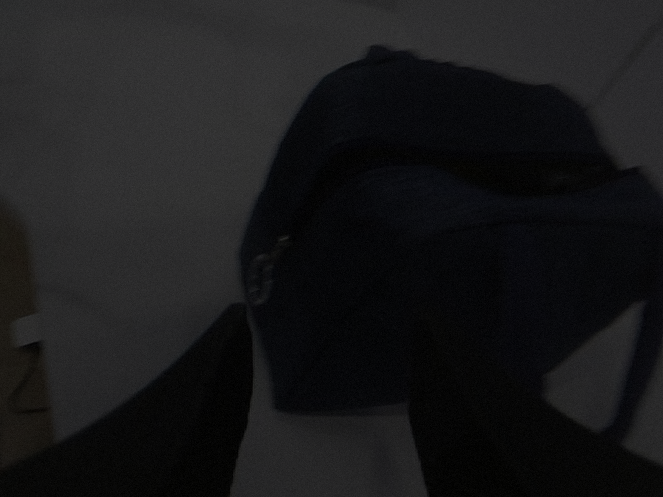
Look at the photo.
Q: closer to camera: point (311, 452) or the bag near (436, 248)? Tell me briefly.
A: The nearer one is the bag near (436, 248).
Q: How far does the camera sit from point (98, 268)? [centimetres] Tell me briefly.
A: About 34.0 cm.
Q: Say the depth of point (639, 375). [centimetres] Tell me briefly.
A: Around 28.6 cm.
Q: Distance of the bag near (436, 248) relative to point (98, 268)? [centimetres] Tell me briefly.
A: roughly 23.7 cm
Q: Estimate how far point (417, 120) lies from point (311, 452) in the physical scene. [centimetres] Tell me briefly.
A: 20.1 cm or so.
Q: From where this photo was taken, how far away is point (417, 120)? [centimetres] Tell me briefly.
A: The camera is 25.6 cm from point (417, 120).
